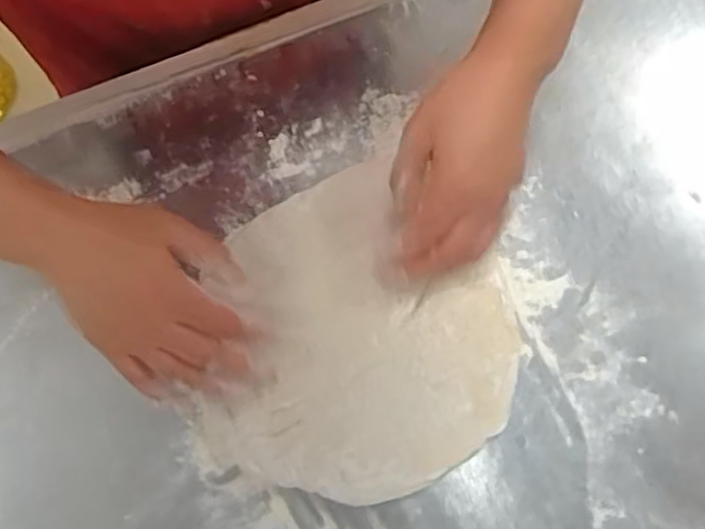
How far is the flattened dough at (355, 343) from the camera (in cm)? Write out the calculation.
Endpoints: (368, 159), (368, 506)
Physical size ≈ 23.4 cm
Size in pixels = 506 − 159 = 347 px
Focal length ≈ 700 px
Depth = focal length × physical size / size in pixels = 700 × 23.4 / 347 = 47.2 cm
